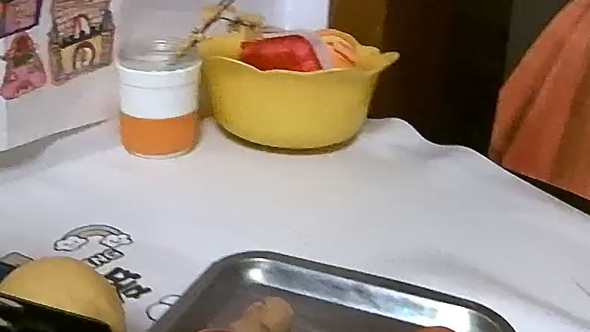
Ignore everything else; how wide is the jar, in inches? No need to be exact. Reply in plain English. It's about 3 in across.
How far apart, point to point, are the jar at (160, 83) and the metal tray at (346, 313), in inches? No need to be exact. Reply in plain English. Somewhere around 11 in.
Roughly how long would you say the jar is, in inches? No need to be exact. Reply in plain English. It's 5 in long.
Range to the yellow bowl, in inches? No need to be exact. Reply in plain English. Approximately 21 in.
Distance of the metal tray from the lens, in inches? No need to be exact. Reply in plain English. Around 14 in.
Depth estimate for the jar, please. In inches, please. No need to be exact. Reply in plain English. The camera is 21 in from the jar.
